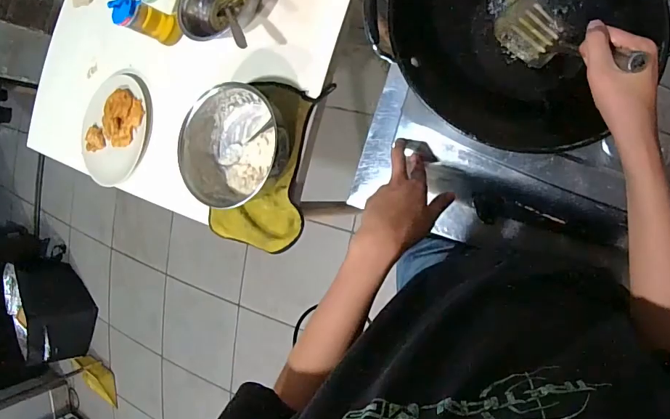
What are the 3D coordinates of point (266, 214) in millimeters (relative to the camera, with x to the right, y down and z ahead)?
(-126, 8, 814)

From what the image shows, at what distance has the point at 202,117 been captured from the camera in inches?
31.36

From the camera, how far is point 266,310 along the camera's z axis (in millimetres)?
1716

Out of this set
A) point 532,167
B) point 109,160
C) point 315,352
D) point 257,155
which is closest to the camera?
point 315,352

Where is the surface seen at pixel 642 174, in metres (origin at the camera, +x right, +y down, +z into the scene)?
(0.245, -0.029, 0.297)

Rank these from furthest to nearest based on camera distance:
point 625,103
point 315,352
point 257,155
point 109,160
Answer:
point 109,160, point 257,155, point 315,352, point 625,103

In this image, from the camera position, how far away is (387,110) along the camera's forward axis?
27.58 inches

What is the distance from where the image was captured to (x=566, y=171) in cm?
49.3

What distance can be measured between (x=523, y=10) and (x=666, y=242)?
0.34 metres

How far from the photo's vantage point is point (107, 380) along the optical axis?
6.929 feet

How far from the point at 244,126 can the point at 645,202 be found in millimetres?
707

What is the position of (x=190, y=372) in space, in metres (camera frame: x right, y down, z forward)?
(-0.710, 0.749, 1.930)

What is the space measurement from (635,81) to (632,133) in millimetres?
44

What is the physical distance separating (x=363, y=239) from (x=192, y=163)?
1.628 ft

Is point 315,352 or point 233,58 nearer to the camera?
point 315,352

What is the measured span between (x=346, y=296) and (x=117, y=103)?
0.80 m

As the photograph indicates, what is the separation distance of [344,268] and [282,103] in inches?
18.30

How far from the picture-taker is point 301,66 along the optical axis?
2.619 feet

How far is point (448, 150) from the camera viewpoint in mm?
551

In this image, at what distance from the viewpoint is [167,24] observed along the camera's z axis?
0.89 m

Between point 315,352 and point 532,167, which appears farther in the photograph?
point 532,167

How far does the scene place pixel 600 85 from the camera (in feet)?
1.00
